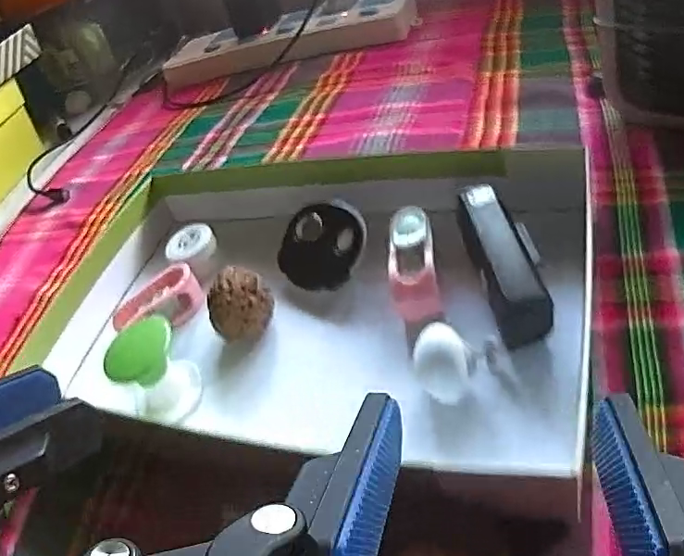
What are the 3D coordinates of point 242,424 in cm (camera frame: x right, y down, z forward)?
(-4.1, 5.6, 21.7)

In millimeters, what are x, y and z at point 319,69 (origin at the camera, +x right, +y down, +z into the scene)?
(-24, -171, 457)

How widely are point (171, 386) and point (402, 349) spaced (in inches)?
4.03

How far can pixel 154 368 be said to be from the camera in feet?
0.697

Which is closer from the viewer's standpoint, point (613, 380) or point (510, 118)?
point (613, 380)

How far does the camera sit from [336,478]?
0.309ft

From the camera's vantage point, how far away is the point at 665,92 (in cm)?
24.3

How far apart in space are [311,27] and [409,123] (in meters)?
0.206

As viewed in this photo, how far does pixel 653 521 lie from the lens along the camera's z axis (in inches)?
2.72

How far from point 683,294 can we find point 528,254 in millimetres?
66

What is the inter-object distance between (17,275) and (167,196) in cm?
15.7

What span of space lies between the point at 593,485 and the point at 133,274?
0.256 m

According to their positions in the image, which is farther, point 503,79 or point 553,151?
point 503,79

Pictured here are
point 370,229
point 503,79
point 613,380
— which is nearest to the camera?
point 613,380

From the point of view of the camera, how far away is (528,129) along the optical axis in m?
0.303

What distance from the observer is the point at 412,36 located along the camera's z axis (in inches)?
18.22

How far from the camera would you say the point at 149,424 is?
0.186m

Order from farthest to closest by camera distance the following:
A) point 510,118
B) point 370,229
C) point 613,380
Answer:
point 510,118 → point 370,229 → point 613,380

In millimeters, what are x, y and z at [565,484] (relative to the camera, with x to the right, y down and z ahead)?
(54, 53, 130)

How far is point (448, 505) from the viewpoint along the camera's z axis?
0.498 feet

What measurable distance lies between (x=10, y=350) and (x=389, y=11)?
0.390 metres

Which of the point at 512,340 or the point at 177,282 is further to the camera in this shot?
the point at 177,282

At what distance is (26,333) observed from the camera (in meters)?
0.321
